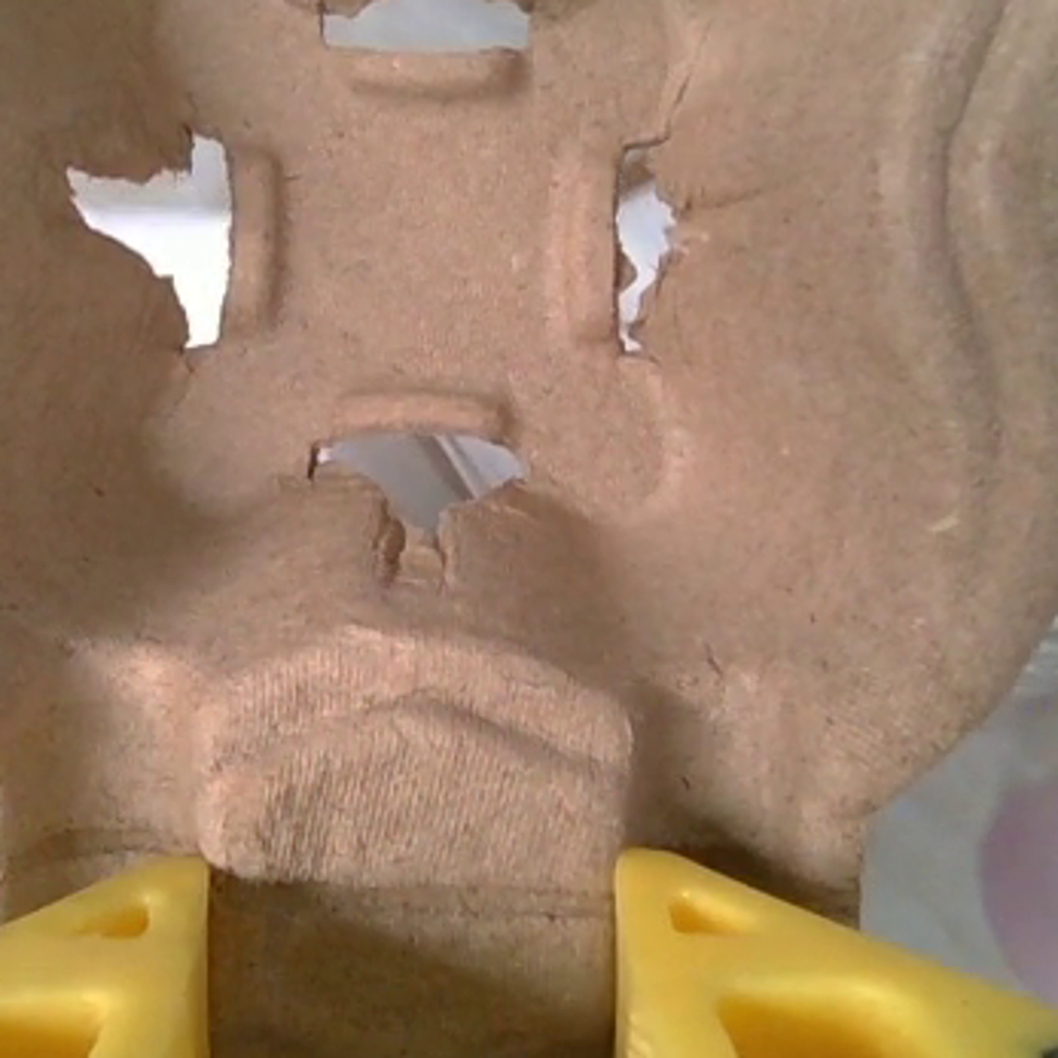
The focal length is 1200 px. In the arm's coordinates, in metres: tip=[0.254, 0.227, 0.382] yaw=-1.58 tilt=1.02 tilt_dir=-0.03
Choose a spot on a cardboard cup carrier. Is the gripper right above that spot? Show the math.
Cardboard cup carrier: pixel (407, 260)
Spot straight below the gripper: (414, 920)
Gap right in the image ≈ -0.001 m
Gap up in the image ≈ 0.065 m
Image right, in the arm's axes = (cos(yaw), sin(yaw)) = (cos(-1.58), sin(-1.58)) = (-0.009, -1.000)
Image up, in the arm's axes = (-sin(yaw), cos(yaw)) = (1.000, -0.009)
Move = gap right * image right + gap up * image up = -0.001 * (-0.009, -1.000) + 0.065 * (1.000, -0.009) = (0.065, 0.000) m
Target = tip + move = (0.254, 0.227) + (0.065, 0.000) = (0.319, 0.227) m
Distance to move = sqrt(0.065^2 + 0.000^2) = 0.065 m
Lined up (within 0.02 m)? 0.065 >= 0.02, so no
